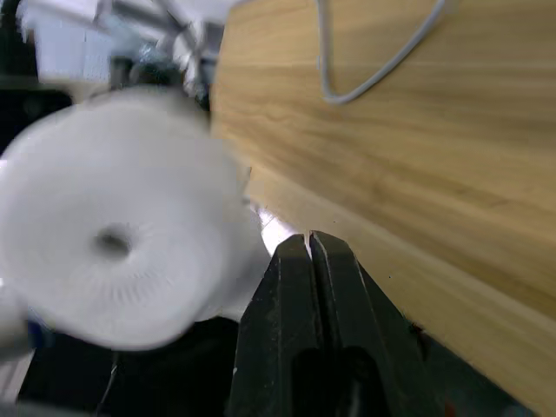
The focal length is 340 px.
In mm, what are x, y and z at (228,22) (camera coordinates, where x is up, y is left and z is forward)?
(343, 95, 614)

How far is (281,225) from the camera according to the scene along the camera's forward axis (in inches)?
17.04

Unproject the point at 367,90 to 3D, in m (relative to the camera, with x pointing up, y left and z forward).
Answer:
(0.115, -0.084, 0.327)

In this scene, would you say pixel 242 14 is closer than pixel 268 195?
No

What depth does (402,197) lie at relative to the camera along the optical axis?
0.937 ft

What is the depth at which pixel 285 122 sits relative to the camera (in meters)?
0.440

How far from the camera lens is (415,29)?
0.283 metres

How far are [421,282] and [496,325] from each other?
5.8cm

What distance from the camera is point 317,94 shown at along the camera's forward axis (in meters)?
0.388

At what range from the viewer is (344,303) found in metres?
0.064

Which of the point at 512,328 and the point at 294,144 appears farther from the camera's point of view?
the point at 294,144

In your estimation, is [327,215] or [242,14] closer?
[327,215]

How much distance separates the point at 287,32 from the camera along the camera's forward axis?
44.6 cm

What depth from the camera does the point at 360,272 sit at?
7.3 cm

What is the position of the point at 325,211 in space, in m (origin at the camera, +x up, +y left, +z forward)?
(-0.002, -0.049, 0.366)

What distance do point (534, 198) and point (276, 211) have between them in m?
0.288

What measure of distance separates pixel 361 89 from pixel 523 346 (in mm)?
243

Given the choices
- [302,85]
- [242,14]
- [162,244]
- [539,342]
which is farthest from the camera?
[242,14]

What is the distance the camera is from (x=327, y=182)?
1.202 feet

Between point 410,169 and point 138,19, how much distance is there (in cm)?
95.9

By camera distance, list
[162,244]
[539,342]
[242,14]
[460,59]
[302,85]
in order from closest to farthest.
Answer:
[162,244]
[539,342]
[460,59]
[302,85]
[242,14]

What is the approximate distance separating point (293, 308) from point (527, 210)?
0.687ft

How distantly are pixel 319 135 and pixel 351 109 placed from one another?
0.170 ft
